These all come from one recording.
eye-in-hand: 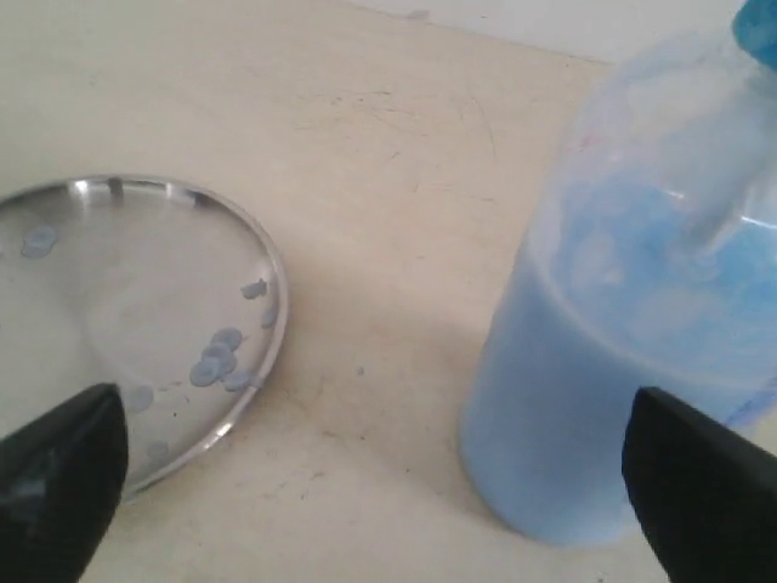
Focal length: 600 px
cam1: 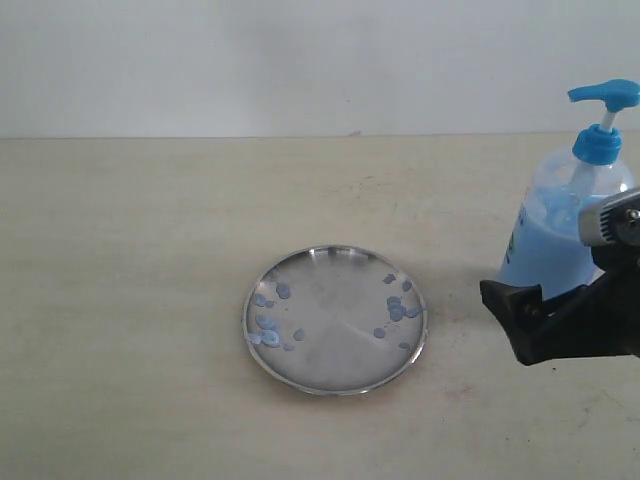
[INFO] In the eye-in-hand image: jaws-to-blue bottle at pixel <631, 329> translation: 2.3 inches to the right, 0.4 inches up, 1.0 inches forward.
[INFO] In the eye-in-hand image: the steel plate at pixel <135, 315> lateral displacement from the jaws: 4.9 inches to the left.
